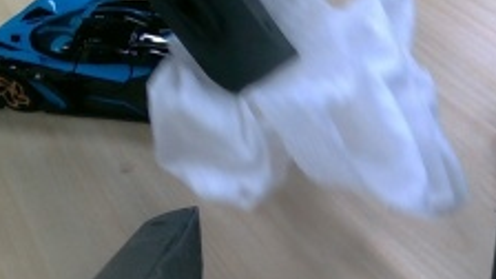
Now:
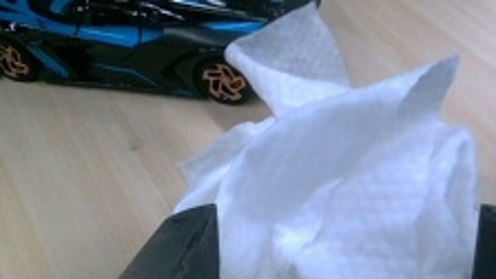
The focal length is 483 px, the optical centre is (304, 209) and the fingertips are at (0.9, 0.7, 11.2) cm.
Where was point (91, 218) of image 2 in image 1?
[87, 232]
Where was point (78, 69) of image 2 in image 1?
[75, 101]
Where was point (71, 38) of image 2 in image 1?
[70, 74]
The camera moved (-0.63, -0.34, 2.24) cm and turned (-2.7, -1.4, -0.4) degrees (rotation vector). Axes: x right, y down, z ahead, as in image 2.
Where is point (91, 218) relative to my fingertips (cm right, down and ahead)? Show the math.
Same point in image 1: (87, 232)
Lens distortion: small
Corrected for the turn = (87, 232) rotated by (2.7, 1.4, 0.4) degrees = (101, 208)
Disparity in x = 101 - 91 = 10 px
Pixels from centre = 101 - 304 = -203 px
Depth = (focal length * move right - pixels from centre * move ahead) / disparity = (483 * (-0.63) - (-203) * 2.24) / 10 = (-304.29 - (-454.72)) / 10 = 150.43 / 10 = 15.0 cm
Right of the camera = (x - centre x) * depth / focal length = (91 - 304) * 15.0 / 483 = -6.6 cm
Down from the camera = (y - centre y) * depth / focal length = (218 - 209) * 15.0 / 483 = 0.3 cm
From the fingertips = (right, down, depth) - fingertips = (-6.6, 0.3, 15.0) - (0.9, 0.7, 11.2) = (-7.5, -0.4, 3.8) cm
Between the fingers? no
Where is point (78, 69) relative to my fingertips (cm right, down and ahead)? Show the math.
Same point in image 1: (75, 101)
Lens distortion: small
Corrected for the turn = (75, 101) rotated by (2.7, 1.4, 0.4) degrees = (88, 77)
Disparity in x = 88 - 78 = 10 px
Pixels from centre = 88 - 304 = -216 px
Depth = (focal length * move right - pixels from centre * move ahead) / disparity = (483 * (-0.63) - (-216) * 2.24) / 10 = (-304.29 - (-483.84)) / 10 = 179.55 / 10 = 18.0 cm
Right of the camera = (x - centre x) * depth / focal length = (78 - 304) * 18.0 / 483 = -8.4 cm
Down from the camera = (y - centre y) * depth / focal length = (69 - 209) * 18.0 / 483 = -5.2 cm
From the fingertips = (right, down, depth) - fingertips = (-8.4, -5.2, 18.0) - (0.9, 0.7, 11.2) = (-9.3, -5.9, 6.8) cm
Between the fingers? no
